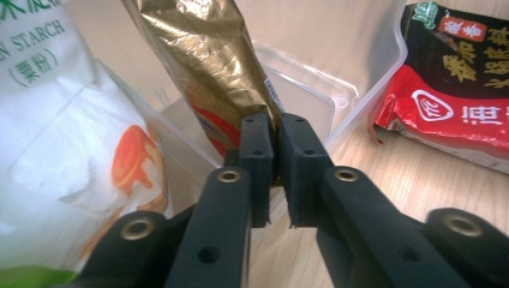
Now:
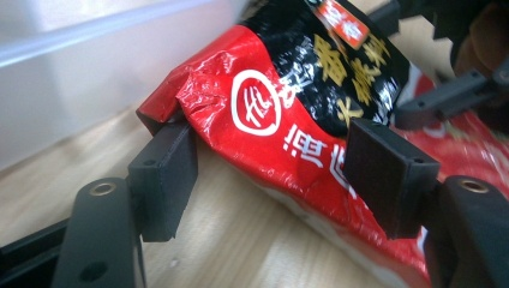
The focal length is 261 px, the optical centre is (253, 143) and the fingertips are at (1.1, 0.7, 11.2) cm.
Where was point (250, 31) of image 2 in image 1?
[408, 67]
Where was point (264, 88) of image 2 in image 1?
[428, 97]
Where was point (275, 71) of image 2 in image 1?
[429, 87]
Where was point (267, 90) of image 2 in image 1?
[430, 98]
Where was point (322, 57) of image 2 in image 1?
[453, 69]
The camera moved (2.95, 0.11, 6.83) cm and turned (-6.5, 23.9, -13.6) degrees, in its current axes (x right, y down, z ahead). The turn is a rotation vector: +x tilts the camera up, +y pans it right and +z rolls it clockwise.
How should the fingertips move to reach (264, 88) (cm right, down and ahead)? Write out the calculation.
Same point in image 1: (428, 97)
Lens distortion: too large to triangulate
Estimated depth: about 9.7 cm
Right of the camera = (x - centre x) * depth / focal length = (264 - 253) * 9.7 / 261 = 0.4 cm
Down from the camera = (y - centre y) * depth / focal length = (88 - 143) * 9.7 / 261 = -2.0 cm
From the fingertips = (right, down, depth) - fingertips = (0.4, -2.0, 9.7) - (1.1, 0.7, 11.2) = (-0.7, -2.7, -1.5) cm
Would closing now pinch that exact spot? no
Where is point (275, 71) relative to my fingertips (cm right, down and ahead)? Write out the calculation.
Same point in image 1: (429, 87)
Lens distortion: too large to triangulate
Estimated depth: about 10.1 cm
Right of the camera = (x - centre x) * depth / focal length = (275 - 253) * 10.1 / 261 = 0.9 cm
Down from the camera = (y - centre y) * depth / focal length = (71 - 143) * 10.1 / 261 = -2.8 cm
From the fingertips = (right, down, depth) - fingertips = (0.9, -2.8, 10.1) - (1.1, 0.7, 11.2) = (-0.2, -3.5, -1.1) cm
Would closing now pinch that exact spot? no
